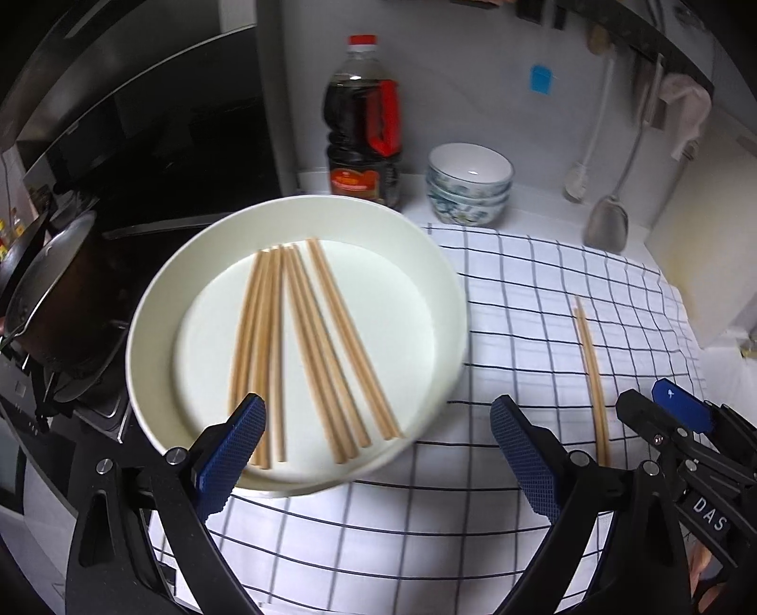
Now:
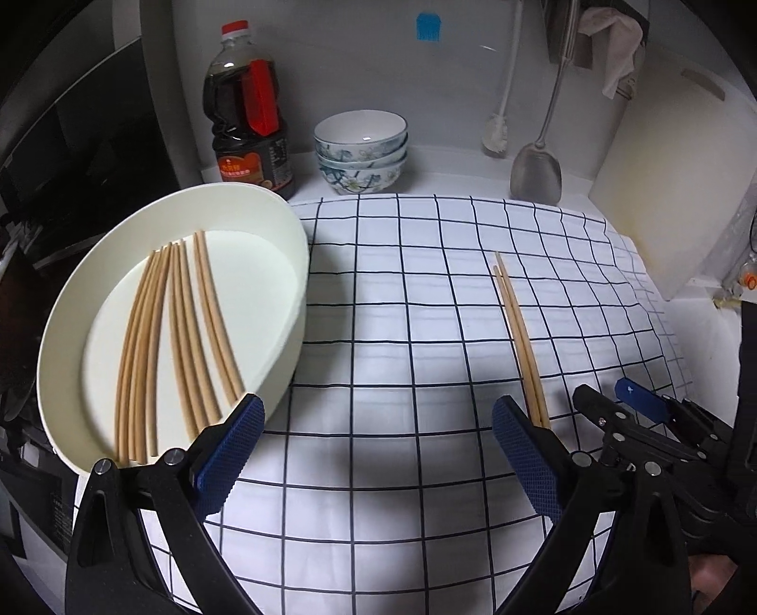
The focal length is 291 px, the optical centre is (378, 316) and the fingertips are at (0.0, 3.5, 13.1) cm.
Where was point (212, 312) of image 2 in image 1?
[345, 323]
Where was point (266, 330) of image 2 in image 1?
[403, 349]
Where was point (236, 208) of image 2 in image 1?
[360, 224]
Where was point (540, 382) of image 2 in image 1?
[605, 411]
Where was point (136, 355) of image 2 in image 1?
[254, 354]
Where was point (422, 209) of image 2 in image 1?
[519, 249]
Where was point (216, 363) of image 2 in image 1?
[356, 374]
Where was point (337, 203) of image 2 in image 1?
[445, 231]
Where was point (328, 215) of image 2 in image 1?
[439, 242]
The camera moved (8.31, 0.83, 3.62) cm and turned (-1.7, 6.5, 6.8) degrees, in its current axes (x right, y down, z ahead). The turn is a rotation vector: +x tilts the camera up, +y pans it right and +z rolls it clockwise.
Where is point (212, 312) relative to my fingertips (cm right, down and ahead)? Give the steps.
Same point in image 1: (345, 323)
Lens distortion: too large to triangulate
Depth ≈ 21.9 cm
Right of the camera ≈ -14.1 cm
Down from the camera ≈ -0.4 cm
From the fingertips = (right, down, depth) − fingertips = (-14.1, -0.4, 21.9) − (0.0, 3.5, 13.1) = (-14.1, -3.9, 8.8) cm
Between the fingers? no
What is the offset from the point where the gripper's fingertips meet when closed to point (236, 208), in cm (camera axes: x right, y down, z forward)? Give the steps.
Same point in image 1: (360, 224)
Lens distortion: too large to triangulate
Depth ≈ 26.2 cm
Right of the camera ≈ -14.8 cm
Down from the camera ≈ -11.2 cm
From the fingertips = (right, down, depth) − fingertips = (-14.8, -11.2, 26.2) − (0.0, 3.5, 13.1) = (-14.8, -14.7, 13.1) cm
Between the fingers? no
